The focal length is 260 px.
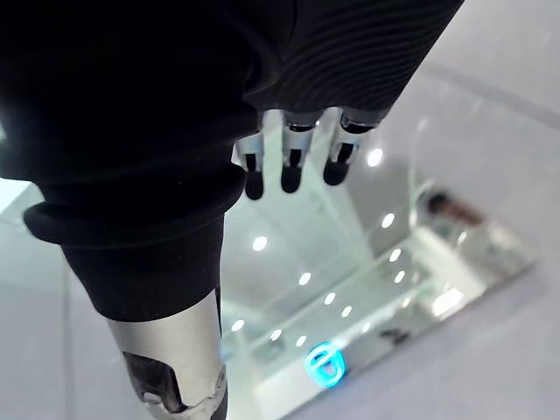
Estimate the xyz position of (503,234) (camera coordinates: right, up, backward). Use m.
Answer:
(0.378, -0.026, -0.432)

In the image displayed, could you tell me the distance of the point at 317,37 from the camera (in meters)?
0.07

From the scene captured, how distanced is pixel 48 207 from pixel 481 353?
50.1 cm

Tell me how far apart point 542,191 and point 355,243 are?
317mm

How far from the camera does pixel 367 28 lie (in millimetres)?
66

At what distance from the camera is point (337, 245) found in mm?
550

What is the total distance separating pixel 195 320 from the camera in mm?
122

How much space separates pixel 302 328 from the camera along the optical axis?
49.4cm

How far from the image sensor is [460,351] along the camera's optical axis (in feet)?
1.25

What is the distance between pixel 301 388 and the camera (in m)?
0.45

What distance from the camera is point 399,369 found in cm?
40.1

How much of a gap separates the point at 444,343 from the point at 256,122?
46.6 centimetres

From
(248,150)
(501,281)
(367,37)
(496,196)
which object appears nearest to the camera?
(367,37)

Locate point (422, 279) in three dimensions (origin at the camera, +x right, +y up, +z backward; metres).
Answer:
(0.251, -0.102, -0.447)

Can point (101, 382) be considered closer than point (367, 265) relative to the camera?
No

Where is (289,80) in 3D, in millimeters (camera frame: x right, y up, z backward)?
(5, 46, -88)

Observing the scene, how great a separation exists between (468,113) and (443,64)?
7.60 inches

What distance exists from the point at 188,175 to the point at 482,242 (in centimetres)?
52.6

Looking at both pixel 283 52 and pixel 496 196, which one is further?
pixel 496 196

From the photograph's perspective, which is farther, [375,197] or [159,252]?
[375,197]

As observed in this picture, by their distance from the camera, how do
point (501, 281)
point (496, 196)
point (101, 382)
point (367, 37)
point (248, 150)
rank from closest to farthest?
point (367, 37) → point (248, 150) → point (501, 281) → point (496, 196) → point (101, 382)

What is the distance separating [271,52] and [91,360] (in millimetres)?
849

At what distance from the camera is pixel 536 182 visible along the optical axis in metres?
0.45
